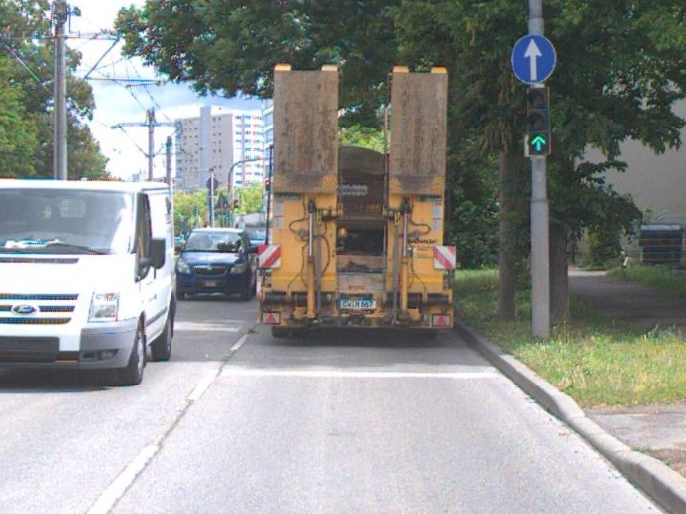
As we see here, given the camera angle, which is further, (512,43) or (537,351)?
(512,43)

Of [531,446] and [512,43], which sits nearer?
[531,446]

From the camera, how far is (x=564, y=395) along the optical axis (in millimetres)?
13745

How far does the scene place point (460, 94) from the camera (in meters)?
22.6

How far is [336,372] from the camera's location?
57.1ft

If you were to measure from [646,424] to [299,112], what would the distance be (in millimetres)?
9113

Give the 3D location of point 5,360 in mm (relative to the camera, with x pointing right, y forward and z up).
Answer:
(-3198, 15370, -927)

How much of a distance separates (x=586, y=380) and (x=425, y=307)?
6074 millimetres

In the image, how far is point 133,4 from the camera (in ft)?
98.8

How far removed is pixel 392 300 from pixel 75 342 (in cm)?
612

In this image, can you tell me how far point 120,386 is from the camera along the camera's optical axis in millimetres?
15571

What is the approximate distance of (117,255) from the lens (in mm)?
15886

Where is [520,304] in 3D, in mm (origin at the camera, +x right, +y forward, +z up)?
(2889, 26153, -739)

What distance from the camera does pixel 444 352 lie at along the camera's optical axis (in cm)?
2012

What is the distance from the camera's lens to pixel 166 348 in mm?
18887

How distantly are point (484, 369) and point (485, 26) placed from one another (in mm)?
5114

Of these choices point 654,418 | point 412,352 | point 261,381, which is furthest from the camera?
point 412,352

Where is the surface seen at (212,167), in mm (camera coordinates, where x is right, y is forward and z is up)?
(-6310, 78308, 4126)

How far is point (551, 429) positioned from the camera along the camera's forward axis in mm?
12565

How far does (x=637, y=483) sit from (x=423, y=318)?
10840 mm

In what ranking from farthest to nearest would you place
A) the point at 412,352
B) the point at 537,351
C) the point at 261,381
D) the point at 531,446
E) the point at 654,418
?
the point at 412,352, the point at 537,351, the point at 261,381, the point at 654,418, the point at 531,446

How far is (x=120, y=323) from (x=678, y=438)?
613cm
